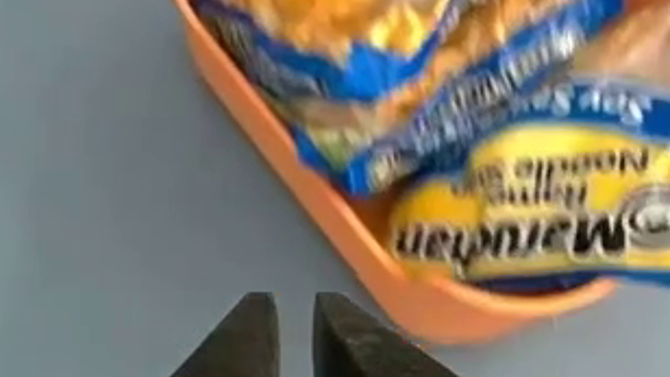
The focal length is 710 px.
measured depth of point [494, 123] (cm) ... 25
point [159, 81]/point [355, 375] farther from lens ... point [159, 81]
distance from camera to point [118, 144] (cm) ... 29
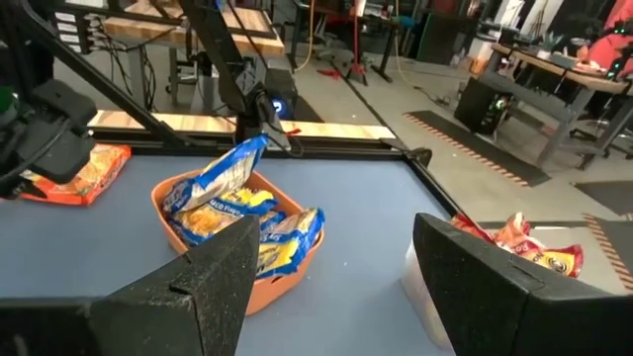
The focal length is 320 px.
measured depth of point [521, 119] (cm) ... 306
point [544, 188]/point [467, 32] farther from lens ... point [467, 32]
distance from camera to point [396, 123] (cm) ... 311
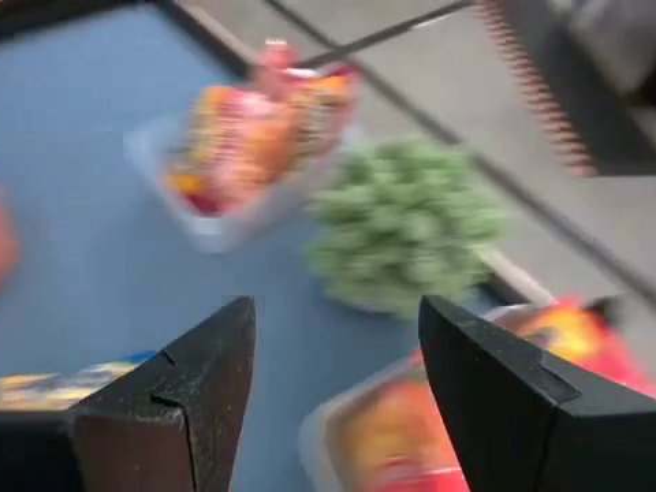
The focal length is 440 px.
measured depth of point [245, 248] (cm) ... 42
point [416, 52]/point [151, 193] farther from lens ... point [416, 52]
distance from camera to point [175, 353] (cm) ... 7
